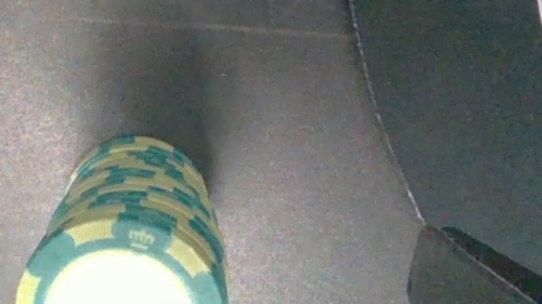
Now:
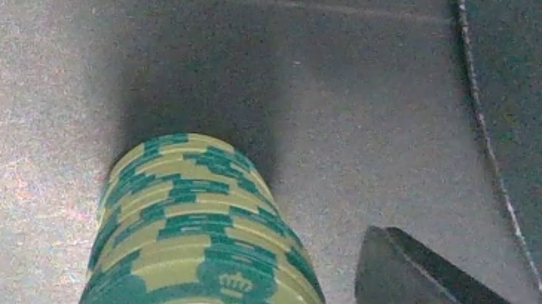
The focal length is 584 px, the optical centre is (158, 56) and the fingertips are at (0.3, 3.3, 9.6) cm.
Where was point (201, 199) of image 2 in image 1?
[128, 181]
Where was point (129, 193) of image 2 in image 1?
[79, 181]
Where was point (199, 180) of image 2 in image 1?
[131, 168]
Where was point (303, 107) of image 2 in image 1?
[231, 112]
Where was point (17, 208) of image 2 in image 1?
out of view
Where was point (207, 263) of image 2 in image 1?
[120, 223]
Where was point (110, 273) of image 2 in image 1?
[50, 235]
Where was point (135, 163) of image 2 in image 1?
[90, 161]
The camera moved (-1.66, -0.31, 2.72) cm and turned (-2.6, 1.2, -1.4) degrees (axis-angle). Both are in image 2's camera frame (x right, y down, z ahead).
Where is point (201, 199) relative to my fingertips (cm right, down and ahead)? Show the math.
Match in image 1: (128, 181)
Lens distortion: small
Without the rotation = (128, 181) rotated by (2.6, -1.2, 1.4) degrees = (113, 153)
Parallax in x = 113 - 201 = -88 px
Pixels from centre = 113 - 158 = -45 px
Depth = (focal length · move right - pixels from centre · move ahead) / parallax = (584 · (-1.66) - (-45) · 2.72) / (-88) = (-969.44 - (-122.4)) / (-88) = -847.04 / (-88) = 9.6 cm
Right of the camera = (x - centre x) · depth / focal length = (201 - 158) · 9.6 / 584 = 0.7 cm
Down from the camera = (y - centre y) · depth / focal length = (199 - 56) · 9.6 / 584 = 2.4 cm
Offset = (right, down, depth) - fingertips = (0.7, 2.4, 9.6) - (0.3, 3.3, 9.6) = (0.4, -0.9, 0.0) cm
Between the fingers? yes
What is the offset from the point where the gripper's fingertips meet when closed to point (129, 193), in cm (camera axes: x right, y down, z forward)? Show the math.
Match in image 1: (79, 181)
Lens distortion: small
Without the rotation = (79, 181) rotated by (2.6, -1.2, 1.4) degrees = (65, 152)
Parallax in x = 65 - 129 = -64 px
Pixels from centre = 65 - 158 = -93 px
Depth = (focal length · move right - pixels from centre · move ahead) / parallax = (584 · (-1.66) - (-93) · 2.72) / (-64) = (-969.44 - (-252.96)) / (-64) = -716.48 / (-64) = 11.2 cm
Right of the camera = (x - centre x) · depth / focal length = (129 - 158) · 11.2 / 584 = -0.6 cm
Down from the camera = (y - centre y) · depth / focal length = (193 - 56) · 11.2 / 584 = 2.6 cm
Offset = (right, down, depth) - fingertips = (-0.6, 2.6, 11.2) - (0.3, 3.3, 9.6) = (-0.9, -0.7, 1.6) cm
Between the fingers? no
